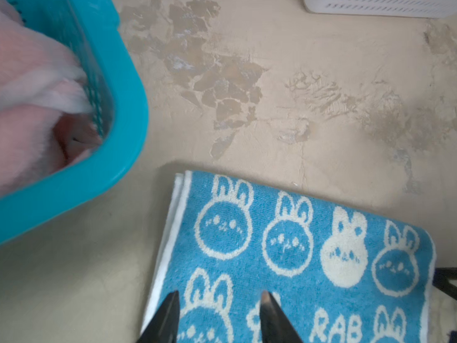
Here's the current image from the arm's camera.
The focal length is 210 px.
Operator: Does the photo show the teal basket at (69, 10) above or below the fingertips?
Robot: The teal basket at (69, 10) appears above the fingertips in the photo.
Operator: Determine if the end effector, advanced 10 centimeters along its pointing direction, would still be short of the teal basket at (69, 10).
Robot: no
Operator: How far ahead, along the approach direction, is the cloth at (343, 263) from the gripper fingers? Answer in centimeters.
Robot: Still 7.6 centimeters.
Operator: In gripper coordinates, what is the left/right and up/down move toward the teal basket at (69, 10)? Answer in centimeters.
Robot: The gripper should go 6.9 centimeters left and 10.3 centimeters up.
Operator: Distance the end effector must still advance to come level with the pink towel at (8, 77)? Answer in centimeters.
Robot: The pink towel: 1.3 centimeters.
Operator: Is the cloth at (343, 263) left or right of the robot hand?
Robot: Right, no doubt.
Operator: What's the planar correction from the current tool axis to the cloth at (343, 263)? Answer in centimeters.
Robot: The sideways and vertical offset from the gripper's axis to the cloth at (343, 263) is 12.1 centimeters right and 8.5 centimeters down.
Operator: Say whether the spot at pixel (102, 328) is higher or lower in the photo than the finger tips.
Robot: In the photo, the spot at pixel (102, 328) appears lower than the finger tips.
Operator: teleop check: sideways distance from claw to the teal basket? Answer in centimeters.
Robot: 6.9 centimeters left.
